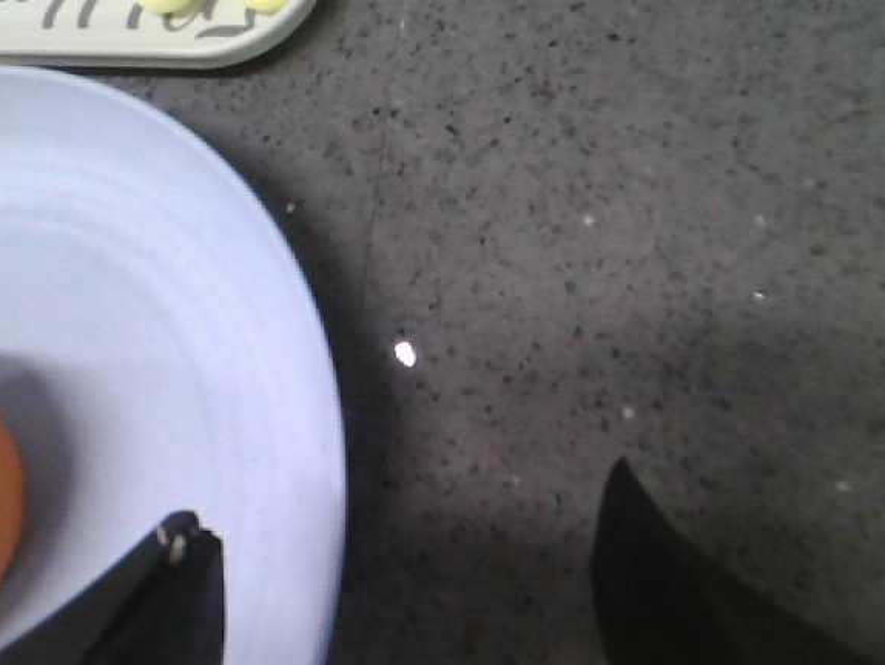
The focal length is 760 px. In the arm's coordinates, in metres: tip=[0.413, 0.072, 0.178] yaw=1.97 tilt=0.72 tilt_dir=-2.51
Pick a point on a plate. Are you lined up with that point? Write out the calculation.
Plate: pixel (94, 270)
Spot straight below the gripper: (457, 580)
Offset right in the picture: about -0.092 m
Offset up in the picture: about 0.081 m
Picture right, in the arm's axes = (cos(yaw), sin(yaw)) = (cos(1.97), sin(1.97)) = (-0.389, 0.921)
Picture up, in the arm's axes = (-sin(yaw), cos(yaw)) = (-0.921, -0.389)
Move = offset right * picture right + offset up * picture up = -0.092 * (-0.389, 0.921) + 0.081 * (-0.921, -0.389) = (-0.039, -0.116) m
Target = tip + move = (0.413, 0.072) + (-0.039, -0.116) = (0.374, -0.044) m
Distance to move = sqrt((-0.039)^2 + (-0.116)^2) = 0.122 m
Lined up (within 0.02 m)? 0.122 >= 0.02, so no
